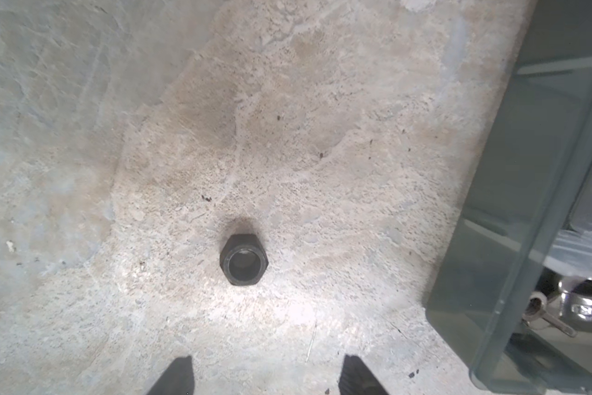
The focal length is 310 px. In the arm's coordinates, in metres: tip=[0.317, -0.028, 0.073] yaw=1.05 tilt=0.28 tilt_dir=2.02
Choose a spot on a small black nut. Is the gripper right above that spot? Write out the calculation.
Small black nut: pixel (243, 258)
Spot straight below the gripper: (246, 280)
Offset right in the picture ≈ 0.000 m
Offset up in the picture ≈ 0.008 m
Picture right, in the arm's axes = (cos(yaw), sin(yaw)) = (cos(1.05), sin(1.05)) = (0.498, 0.867)
Picture up, in the arm's axes = (-sin(yaw), cos(yaw)) = (-0.867, 0.498)
Move = offset right × picture right + offset up × picture up = 0.000 × (0.498, 0.867) + 0.008 × (-0.867, 0.498) = (-0.007, 0.004) m
New position = tip + move = (0.317, -0.028) + (-0.007, 0.004) = (0.310, -0.024) m
Distance to move = √((-0.007)² + 0.004²) = 0.008 m
Lined up (within 0.02 m)? 0.008 < 0.02, so yes
